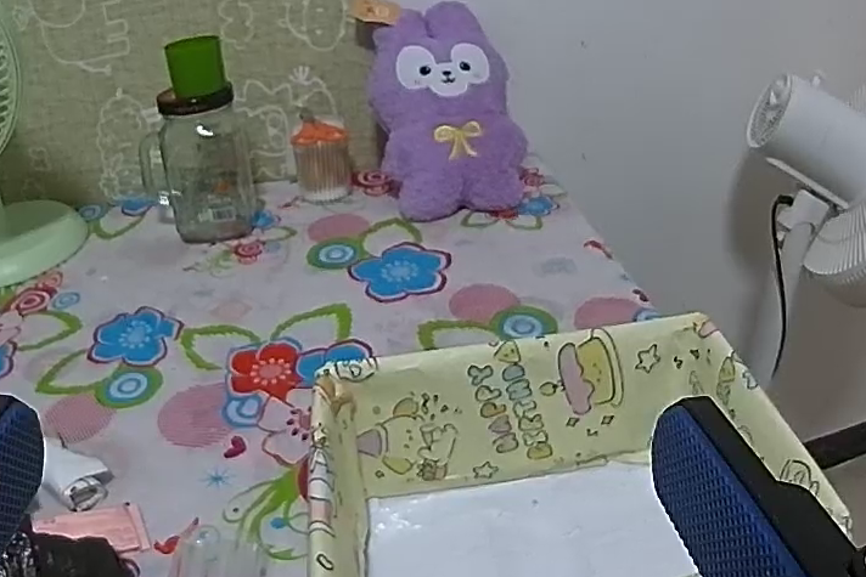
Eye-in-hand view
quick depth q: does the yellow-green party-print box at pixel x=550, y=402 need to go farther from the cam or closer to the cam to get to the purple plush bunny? farther
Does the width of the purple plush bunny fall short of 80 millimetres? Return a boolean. False
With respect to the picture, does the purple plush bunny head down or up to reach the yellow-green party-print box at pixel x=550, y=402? down
